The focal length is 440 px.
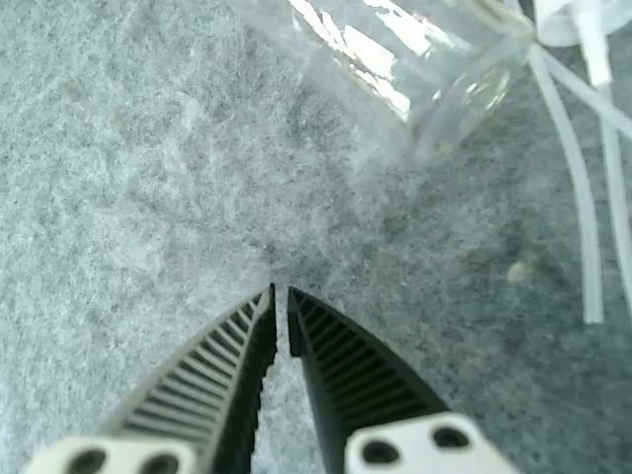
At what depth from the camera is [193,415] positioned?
0.280 feet

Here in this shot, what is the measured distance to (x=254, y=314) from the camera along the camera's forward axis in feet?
0.396

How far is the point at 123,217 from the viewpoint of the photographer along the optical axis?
0.597 feet

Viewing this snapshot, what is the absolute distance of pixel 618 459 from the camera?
12.1 centimetres

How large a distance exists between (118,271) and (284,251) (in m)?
0.073

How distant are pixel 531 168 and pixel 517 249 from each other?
0.024 m

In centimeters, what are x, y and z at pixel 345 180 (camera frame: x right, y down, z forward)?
(1.0, -2.1, 15.2)

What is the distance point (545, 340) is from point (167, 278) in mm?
132

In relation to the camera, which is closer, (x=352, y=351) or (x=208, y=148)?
(x=352, y=351)

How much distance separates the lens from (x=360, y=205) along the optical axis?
0.149m

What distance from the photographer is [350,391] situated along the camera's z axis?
0.303 feet

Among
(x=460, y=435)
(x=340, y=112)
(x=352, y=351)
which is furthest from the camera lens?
(x=340, y=112)

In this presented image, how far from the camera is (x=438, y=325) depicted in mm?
138

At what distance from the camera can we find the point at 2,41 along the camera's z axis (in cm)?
22.6

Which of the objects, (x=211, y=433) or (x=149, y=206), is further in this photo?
(x=149, y=206)

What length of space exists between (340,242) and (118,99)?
11.7cm

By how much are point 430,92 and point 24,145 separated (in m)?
0.186

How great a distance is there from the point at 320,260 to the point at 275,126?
51 mm

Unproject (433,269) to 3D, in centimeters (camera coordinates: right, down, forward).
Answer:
(3.7, 0.9, 14.0)

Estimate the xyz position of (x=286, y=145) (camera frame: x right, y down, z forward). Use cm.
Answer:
(-1.0, -3.4, 15.9)

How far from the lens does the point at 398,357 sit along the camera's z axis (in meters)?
0.102

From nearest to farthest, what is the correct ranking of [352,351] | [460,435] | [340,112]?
[460,435]
[352,351]
[340,112]

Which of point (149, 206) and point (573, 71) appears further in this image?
point (149, 206)
